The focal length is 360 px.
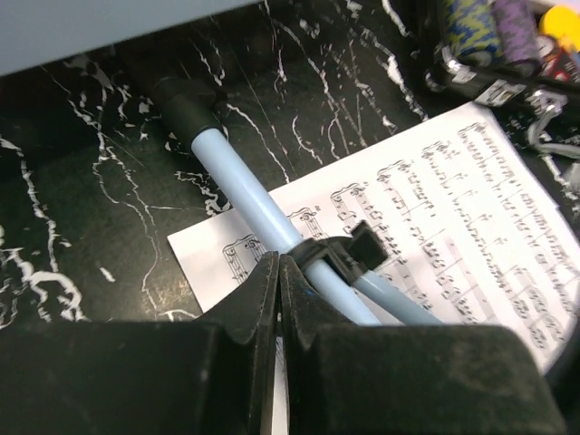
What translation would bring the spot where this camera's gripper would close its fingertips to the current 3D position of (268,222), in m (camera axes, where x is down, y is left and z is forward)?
(-0.017, 0.005, 0.023)

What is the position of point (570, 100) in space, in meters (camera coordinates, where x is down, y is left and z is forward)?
(-0.101, -0.240, 0.293)

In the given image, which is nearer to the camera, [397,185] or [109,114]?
[109,114]

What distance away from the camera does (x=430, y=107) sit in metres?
0.296

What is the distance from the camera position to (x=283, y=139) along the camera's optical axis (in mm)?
248

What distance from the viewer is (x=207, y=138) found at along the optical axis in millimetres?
187

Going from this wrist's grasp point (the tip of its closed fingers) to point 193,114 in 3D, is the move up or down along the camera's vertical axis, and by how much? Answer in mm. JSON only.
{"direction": "up", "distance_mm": 76}

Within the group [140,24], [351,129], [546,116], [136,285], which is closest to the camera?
[140,24]

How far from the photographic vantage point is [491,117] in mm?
305

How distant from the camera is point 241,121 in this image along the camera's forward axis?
24.3cm

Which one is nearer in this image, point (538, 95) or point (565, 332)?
point (565, 332)

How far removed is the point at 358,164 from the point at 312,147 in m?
0.036

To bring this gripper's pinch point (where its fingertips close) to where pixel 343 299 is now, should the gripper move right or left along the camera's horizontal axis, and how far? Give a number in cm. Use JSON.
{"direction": "right", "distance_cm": 2.8}

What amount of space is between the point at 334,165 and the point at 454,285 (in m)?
0.119

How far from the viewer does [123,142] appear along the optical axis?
21.7 centimetres

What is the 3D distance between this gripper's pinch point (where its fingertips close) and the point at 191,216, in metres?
0.087

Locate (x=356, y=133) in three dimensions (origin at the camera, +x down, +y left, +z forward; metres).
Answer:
(-0.065, -0.055, 0.267)

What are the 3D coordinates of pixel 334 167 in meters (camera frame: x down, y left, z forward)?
(-0.037, -0.036, 0.249)

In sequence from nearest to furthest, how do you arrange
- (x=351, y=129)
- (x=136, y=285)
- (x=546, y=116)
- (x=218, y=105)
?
(x=136, y=285), (x=218, y=105), (x=351, y=129), (x=546, y=116)

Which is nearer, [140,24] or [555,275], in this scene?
[140,24]

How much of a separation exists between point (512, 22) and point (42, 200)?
369 millimetres

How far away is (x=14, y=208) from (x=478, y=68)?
1.067 ft

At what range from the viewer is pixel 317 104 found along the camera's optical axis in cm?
26.5

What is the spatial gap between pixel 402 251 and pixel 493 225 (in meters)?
0.086

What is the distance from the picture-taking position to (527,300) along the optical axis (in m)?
0.261

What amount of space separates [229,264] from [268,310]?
5.05 inches

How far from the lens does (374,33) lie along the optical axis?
0.304 m
